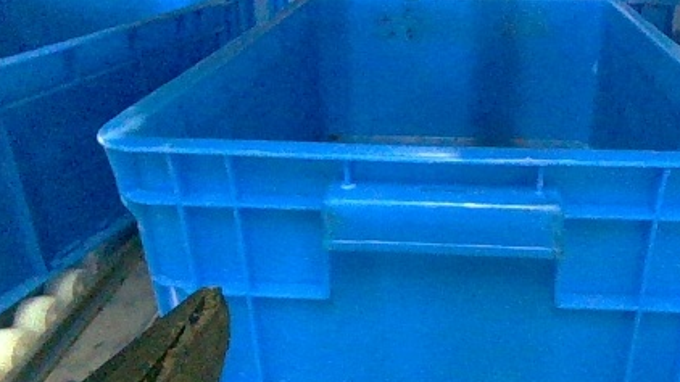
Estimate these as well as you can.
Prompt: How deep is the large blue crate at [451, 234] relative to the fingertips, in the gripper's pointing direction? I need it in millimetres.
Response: about 146 mm

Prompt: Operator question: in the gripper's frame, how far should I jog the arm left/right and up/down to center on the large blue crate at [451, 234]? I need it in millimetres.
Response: 2 mm to the left, then 91 mm down

